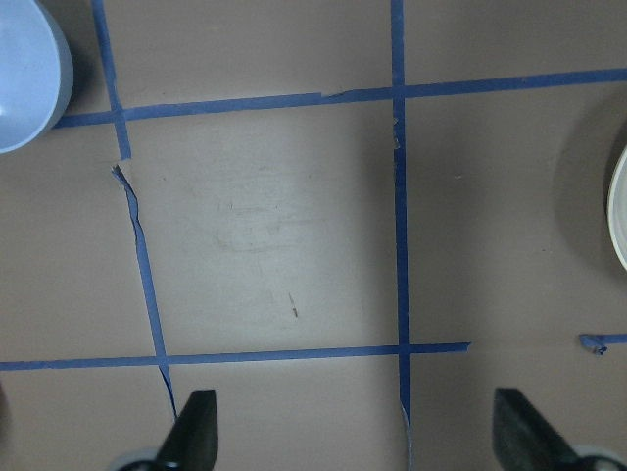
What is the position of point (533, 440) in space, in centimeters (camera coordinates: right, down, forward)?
(5.6, 5.3, 11.8)

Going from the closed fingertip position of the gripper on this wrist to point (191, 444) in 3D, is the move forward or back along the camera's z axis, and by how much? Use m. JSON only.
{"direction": "back", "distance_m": 0.043}

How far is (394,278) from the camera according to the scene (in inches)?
16.77

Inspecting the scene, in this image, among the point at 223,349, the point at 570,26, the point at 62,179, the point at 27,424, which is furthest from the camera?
the point at 27,424

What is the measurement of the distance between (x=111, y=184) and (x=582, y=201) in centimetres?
42.1

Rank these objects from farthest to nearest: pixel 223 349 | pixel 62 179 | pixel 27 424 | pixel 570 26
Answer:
pixel 27 424 > pixel 223 349 > pixel 62 179 > pixel 570 26

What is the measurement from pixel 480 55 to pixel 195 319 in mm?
349

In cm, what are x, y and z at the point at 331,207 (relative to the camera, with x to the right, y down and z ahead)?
(1.4, -2.7, 41.0)

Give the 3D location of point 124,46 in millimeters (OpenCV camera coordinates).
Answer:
(-160, -160, 381)

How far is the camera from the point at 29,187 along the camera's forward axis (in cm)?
41.7

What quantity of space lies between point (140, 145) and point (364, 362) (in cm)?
29.3

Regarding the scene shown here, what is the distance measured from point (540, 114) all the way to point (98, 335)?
460 mm

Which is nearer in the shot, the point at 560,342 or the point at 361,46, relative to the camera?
the point at 361,46

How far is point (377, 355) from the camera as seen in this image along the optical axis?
44.8 centimetres

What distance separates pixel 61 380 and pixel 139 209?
0.687 ft

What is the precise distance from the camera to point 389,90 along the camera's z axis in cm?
38.1

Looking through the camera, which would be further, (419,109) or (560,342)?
(560,342)

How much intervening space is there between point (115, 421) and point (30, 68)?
355mm

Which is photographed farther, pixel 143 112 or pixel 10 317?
pixel 10 317

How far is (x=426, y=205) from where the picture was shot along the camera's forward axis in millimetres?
406

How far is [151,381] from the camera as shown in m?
0.468

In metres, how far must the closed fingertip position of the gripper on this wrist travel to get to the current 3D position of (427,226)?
0.274

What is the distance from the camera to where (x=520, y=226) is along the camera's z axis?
40.7 cm

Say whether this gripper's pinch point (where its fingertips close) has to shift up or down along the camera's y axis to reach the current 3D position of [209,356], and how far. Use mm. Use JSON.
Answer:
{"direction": "down", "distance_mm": 63}

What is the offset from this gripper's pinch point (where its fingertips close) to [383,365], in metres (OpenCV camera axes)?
(0.054, 0.070, 0.291)

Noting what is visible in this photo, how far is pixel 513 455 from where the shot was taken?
0.129m

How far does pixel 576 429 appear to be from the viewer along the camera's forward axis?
1.511 ft
